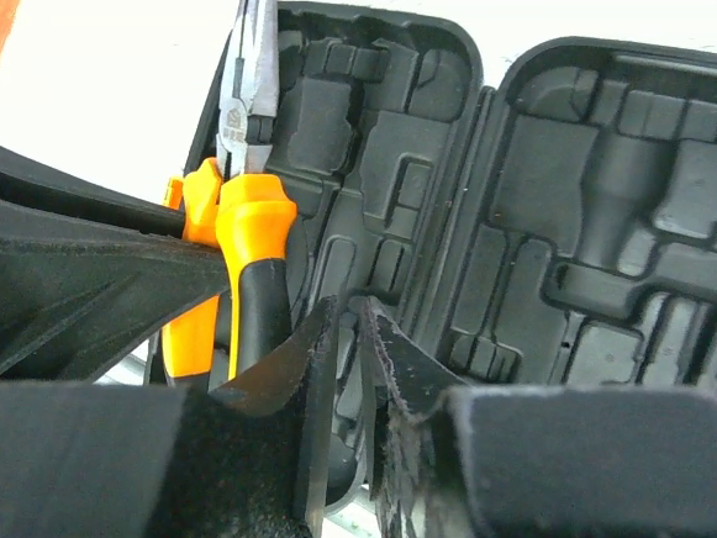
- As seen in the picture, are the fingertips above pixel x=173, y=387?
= yes
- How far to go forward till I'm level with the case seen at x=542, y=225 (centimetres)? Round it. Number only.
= 7
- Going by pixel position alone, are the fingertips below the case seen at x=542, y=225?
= yes
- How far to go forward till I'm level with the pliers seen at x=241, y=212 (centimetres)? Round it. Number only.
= 1
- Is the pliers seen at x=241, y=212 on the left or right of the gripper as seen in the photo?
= left
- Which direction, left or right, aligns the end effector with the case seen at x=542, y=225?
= right
